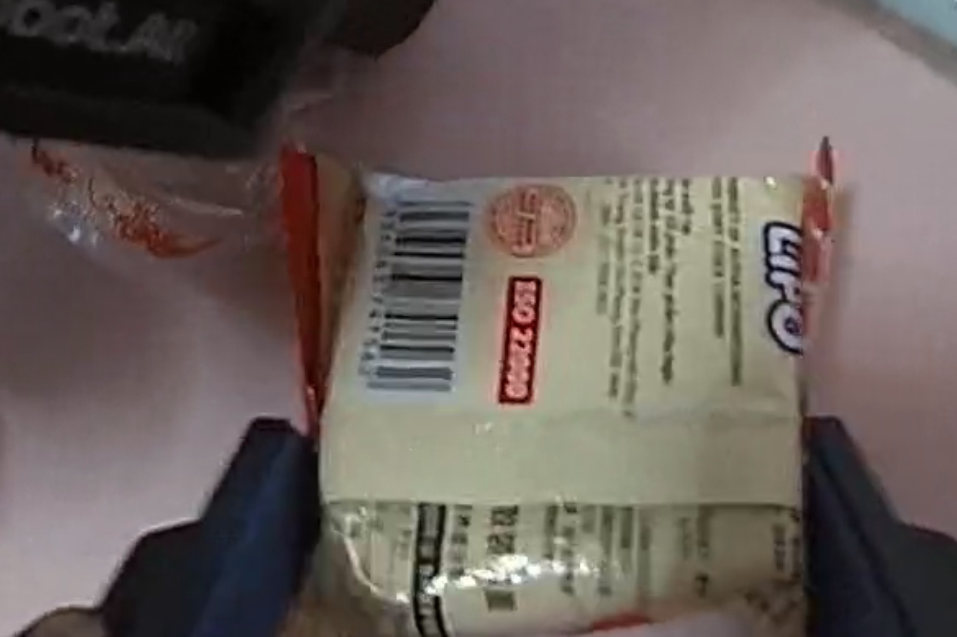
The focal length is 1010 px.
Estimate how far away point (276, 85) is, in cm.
9.7
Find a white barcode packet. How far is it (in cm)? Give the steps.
Location: (554, 392)
Edge pixels: (309, 393), (802, 397)
Apparent size = √((802 − 309)² + (397 − 393)²) = 493 px
Actual size ≈ 5.5 cm
Depth = focal length × actual size ÷ apparent size = 1010 × 5.5 ÷ 493 = 11.3 cm
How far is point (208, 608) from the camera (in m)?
0.079
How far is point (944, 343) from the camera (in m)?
0.125
